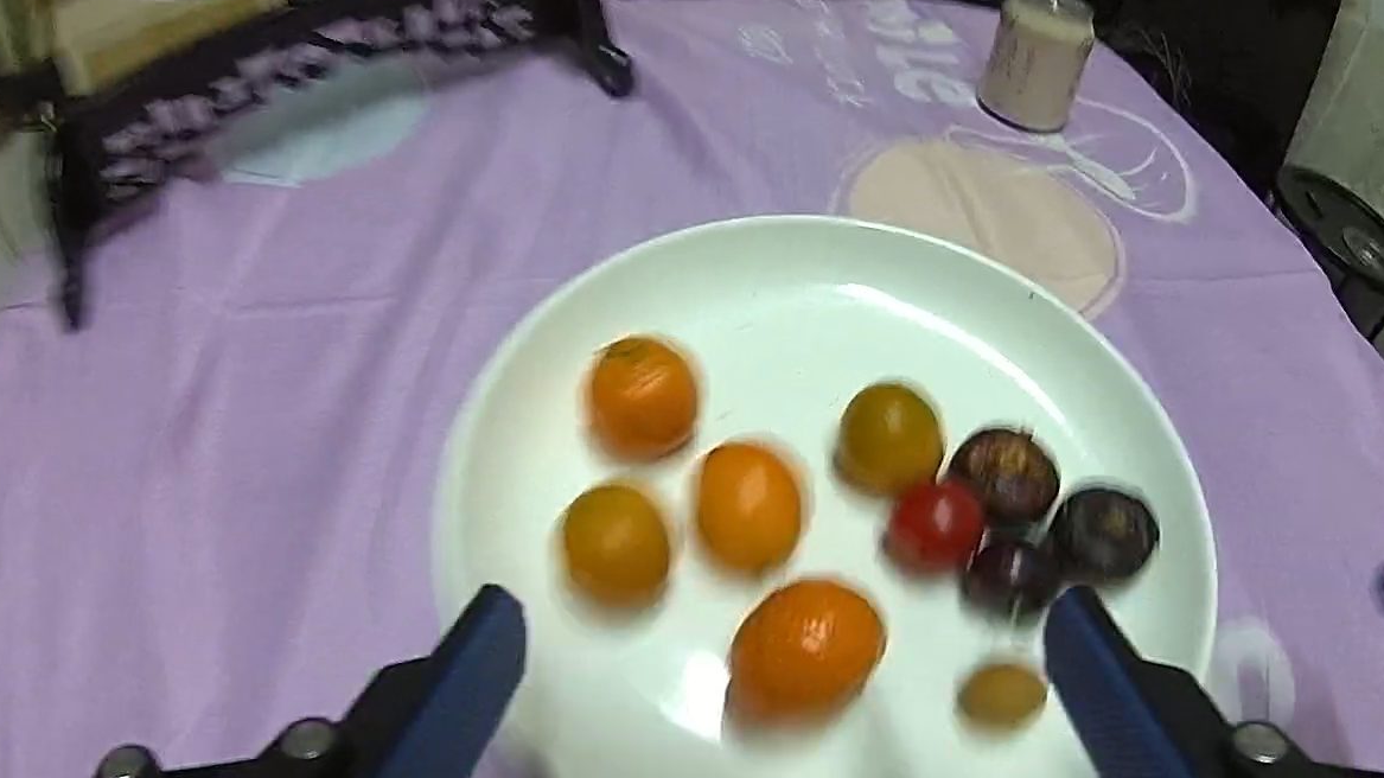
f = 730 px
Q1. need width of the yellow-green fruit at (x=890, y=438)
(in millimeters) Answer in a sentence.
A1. To fit around the yellow-green fruit at (x=890, y=438), the fingers should spread 36 mm.

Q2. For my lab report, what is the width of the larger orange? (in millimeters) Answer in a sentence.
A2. Edge to edge, the larger orange spans 38 mm.

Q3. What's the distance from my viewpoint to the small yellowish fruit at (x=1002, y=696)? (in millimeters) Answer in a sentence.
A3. The estimated depth of the small yellowish fruit at (x=1002, y=696) from the camera is 190 mm.

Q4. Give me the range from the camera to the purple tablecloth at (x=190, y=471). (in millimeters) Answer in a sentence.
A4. The distance between the lens and the purple tablecloth is 221 mm.

